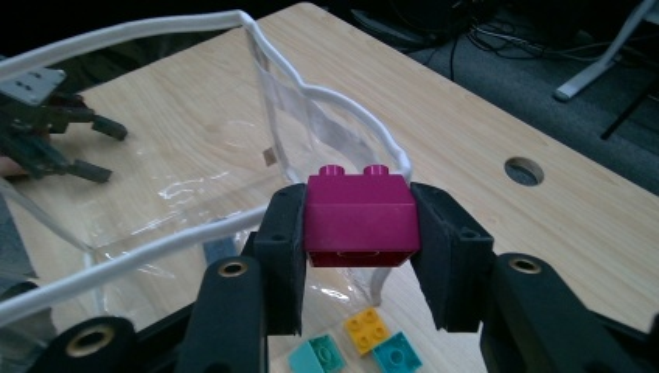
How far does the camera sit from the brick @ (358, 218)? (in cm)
9.4 cm
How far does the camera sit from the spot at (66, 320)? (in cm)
32.2 cm
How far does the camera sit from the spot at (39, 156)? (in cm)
36.8 cm
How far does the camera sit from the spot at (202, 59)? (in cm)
58.0 cm
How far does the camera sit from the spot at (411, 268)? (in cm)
35.6 cm
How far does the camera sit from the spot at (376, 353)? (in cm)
28.9 cm
